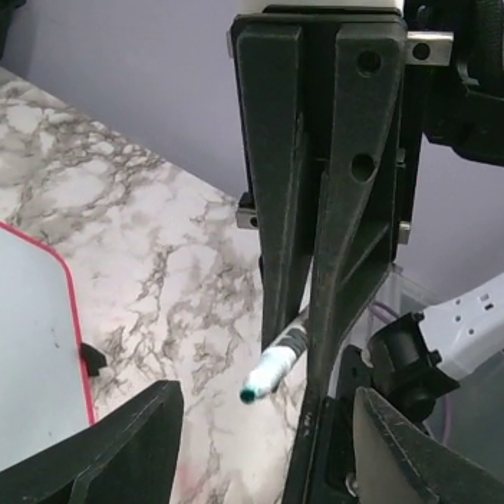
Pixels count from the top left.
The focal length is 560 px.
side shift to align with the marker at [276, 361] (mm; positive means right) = 4
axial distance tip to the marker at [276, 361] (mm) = 14
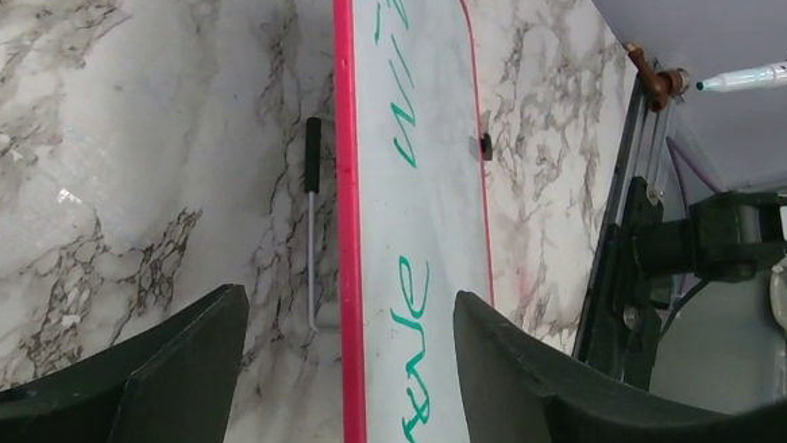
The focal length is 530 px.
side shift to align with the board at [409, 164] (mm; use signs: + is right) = 26
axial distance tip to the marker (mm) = 111
